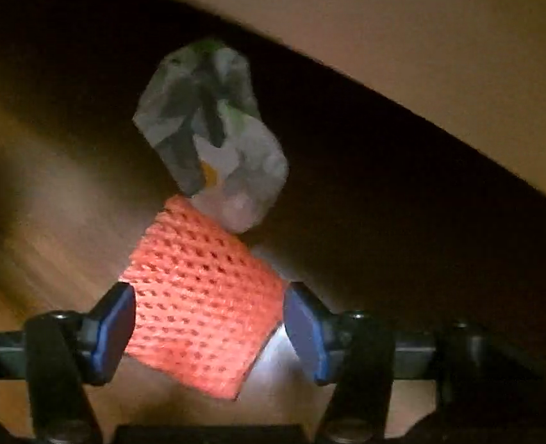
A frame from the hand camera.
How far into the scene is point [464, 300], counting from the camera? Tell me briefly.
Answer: Estimated at 29.4cm.
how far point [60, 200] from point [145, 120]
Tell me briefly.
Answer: 8.3cm
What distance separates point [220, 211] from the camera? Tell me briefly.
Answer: Roughly 27.8cm from the viewpoint.
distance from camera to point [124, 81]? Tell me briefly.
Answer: 33.2cm from the camera.
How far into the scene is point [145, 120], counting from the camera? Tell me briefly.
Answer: 31.2cm or so.
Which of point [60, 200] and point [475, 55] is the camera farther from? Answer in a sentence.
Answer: Point [60, 200] is deeper.
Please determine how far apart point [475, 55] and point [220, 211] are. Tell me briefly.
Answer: Looks like 20.3cm.
